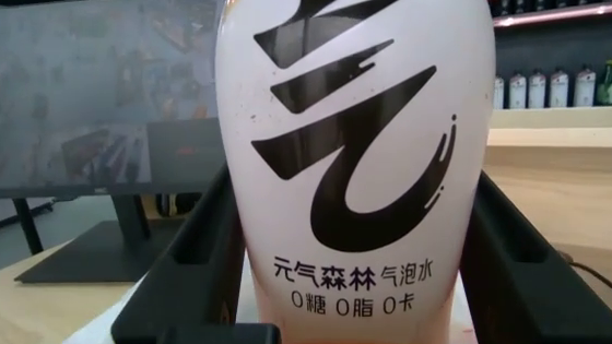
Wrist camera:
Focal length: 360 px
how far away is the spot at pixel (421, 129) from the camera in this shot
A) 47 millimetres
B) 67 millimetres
B
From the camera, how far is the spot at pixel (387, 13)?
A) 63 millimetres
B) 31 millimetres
A
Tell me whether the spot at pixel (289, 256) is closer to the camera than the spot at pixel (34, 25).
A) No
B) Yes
B
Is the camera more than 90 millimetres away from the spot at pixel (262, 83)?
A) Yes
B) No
B
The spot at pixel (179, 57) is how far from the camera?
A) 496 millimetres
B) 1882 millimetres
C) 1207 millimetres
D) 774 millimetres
A
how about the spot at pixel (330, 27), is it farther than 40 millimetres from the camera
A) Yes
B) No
A
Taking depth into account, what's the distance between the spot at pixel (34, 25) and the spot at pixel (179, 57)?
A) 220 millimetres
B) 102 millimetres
A
